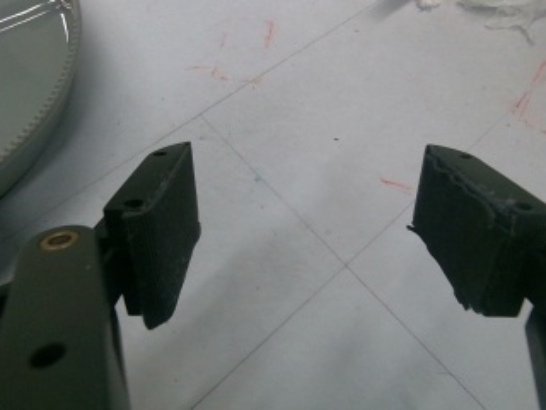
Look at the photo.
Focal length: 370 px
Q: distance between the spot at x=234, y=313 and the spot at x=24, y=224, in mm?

About 90 millimetres.

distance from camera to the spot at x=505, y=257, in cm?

About 7.4 centimetres.

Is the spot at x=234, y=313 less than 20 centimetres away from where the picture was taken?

Yes.

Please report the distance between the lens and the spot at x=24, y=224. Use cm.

About 14.7 centimetres.

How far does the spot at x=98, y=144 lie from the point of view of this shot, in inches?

About 6.4 inches.

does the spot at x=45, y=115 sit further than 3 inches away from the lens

Yes.

